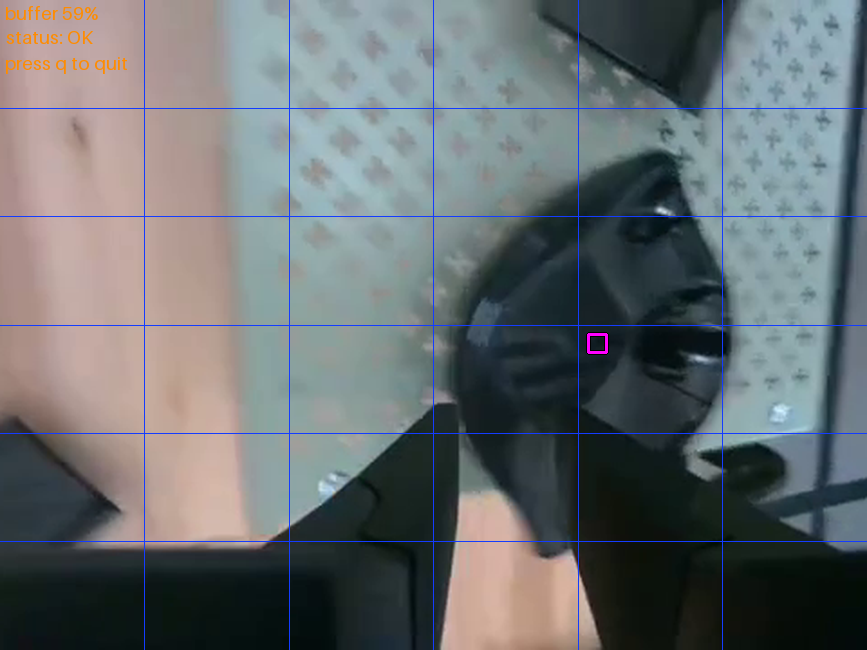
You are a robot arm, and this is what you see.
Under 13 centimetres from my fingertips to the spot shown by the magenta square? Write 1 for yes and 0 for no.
1
